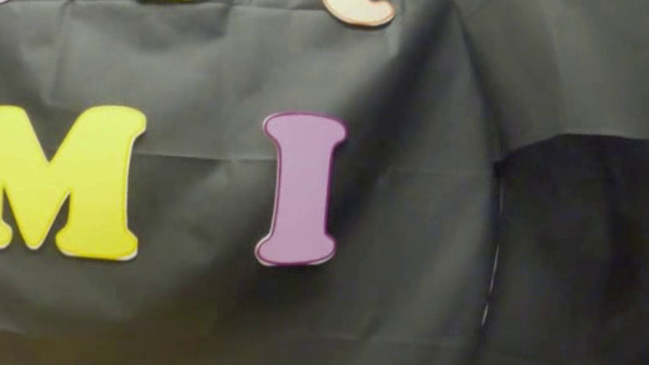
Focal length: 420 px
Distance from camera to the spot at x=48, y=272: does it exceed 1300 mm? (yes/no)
No
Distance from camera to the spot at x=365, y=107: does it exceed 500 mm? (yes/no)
Yes
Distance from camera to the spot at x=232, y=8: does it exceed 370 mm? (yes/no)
Yes
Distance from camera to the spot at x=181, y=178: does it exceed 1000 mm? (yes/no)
No
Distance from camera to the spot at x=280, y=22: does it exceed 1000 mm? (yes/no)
No
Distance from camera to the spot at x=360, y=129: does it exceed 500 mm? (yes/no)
Yes
